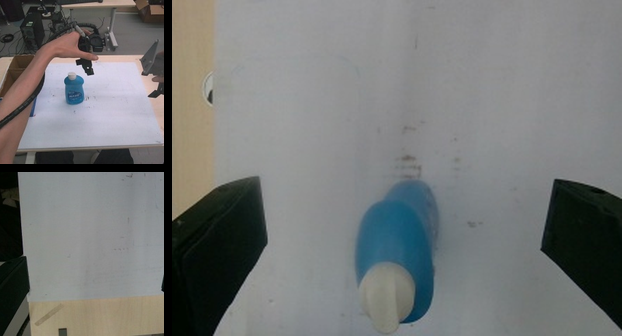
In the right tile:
[INFO] measured depth of the bottle at (398, 259): 186 millimeters.
[INFO] the spot at pixel (521, 199) depth (from camera): 340 millimeters.
[INFO] the spot at pixel (407, 186) depth: 309 millimeters.
[INFO] 3D distance between the spot at pixel (469, 318) and the bottle at (398, 259): 224 millimeters.
[INFO] the spot at pixel (469, 318) depth from viewpoint: 358 millimeters.
